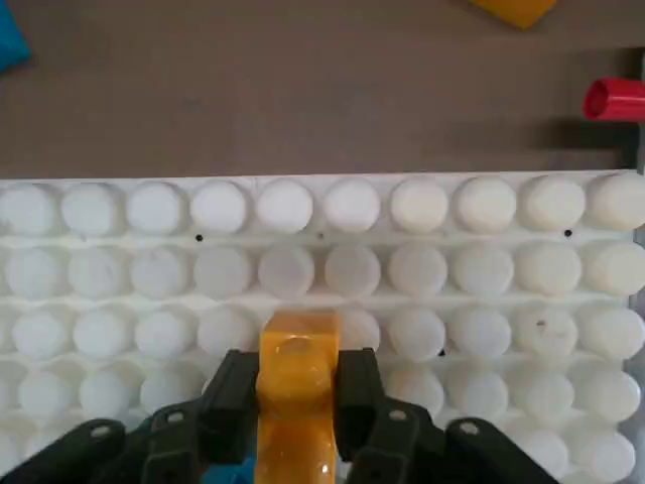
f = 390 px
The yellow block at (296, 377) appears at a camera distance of 0.122 m.
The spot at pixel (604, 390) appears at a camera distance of 0.188 m.
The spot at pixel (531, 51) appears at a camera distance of 0.207 m.
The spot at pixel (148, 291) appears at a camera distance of 0.191 m.
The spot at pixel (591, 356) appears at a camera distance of 0.190 m.
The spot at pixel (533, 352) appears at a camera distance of 0.187 m.
